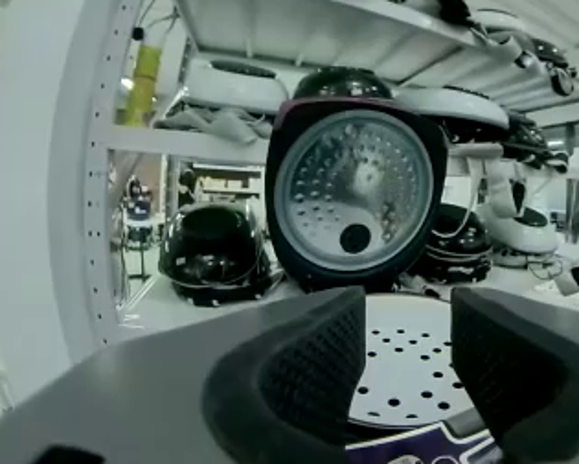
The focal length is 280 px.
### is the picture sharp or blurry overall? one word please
blurry

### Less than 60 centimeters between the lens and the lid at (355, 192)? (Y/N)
Y.

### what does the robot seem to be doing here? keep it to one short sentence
the gripper seems to be reaching toward an open appliance that looks like a rice cooker.

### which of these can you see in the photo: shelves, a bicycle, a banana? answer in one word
shelves

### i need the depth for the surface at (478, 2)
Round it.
Somewhere near 130 centimeters.

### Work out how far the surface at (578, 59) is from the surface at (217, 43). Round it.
331 centimeters or so.

